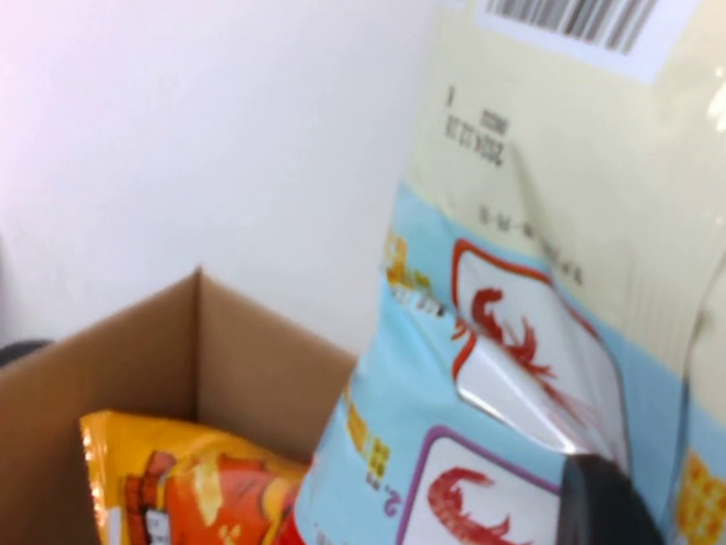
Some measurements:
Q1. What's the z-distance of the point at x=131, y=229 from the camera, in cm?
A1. 45.9 cm

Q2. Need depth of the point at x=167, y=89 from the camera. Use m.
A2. 0.398 m

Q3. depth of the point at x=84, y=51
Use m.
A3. 0.427 m

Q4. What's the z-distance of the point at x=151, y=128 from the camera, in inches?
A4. 16.4 in

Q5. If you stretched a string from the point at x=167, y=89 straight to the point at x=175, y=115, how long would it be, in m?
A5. 0.012 m

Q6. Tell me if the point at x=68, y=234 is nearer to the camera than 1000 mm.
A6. Yes

